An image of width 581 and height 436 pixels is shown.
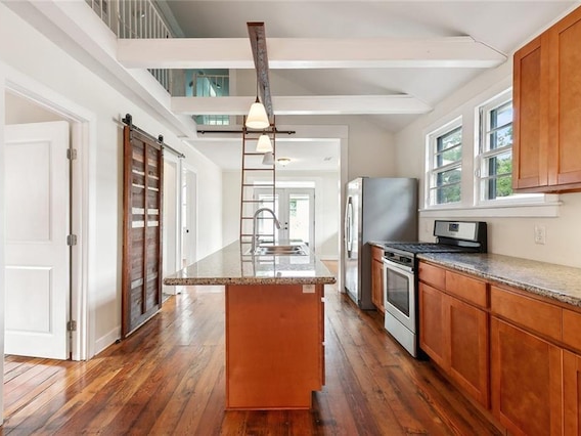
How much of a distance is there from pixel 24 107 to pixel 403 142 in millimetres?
4389

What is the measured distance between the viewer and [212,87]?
5.76 m

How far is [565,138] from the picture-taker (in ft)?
5.70

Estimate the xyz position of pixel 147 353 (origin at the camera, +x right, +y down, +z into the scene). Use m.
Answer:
(-1.24, 1.18, 2.80)

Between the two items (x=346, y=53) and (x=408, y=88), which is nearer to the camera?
(x=346, y=53)

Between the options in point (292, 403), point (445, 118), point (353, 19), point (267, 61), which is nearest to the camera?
point (292, 403)

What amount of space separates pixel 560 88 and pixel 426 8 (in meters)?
1.29

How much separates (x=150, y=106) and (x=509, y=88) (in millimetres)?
3396

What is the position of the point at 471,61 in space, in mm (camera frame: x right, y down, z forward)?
(1414, -1224, 2618)

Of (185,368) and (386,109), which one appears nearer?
(185,368)

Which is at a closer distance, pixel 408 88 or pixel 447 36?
pixel 447 36

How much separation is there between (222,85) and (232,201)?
11.3 feet

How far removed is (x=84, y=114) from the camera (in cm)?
252

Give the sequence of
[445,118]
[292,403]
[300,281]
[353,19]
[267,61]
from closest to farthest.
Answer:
[300,281], [292,403], [267,61], [353,19], [445,118]

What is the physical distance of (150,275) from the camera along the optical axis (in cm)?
375

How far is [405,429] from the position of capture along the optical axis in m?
1.84

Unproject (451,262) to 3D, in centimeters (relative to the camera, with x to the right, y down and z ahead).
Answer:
(107, 30, 222)

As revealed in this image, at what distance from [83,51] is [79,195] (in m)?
1.08

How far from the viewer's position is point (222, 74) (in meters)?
5.65

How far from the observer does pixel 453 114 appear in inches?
134

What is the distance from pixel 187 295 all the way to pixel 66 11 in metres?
3.78

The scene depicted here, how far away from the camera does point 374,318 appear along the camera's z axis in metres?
3.80

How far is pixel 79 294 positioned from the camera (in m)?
2.61
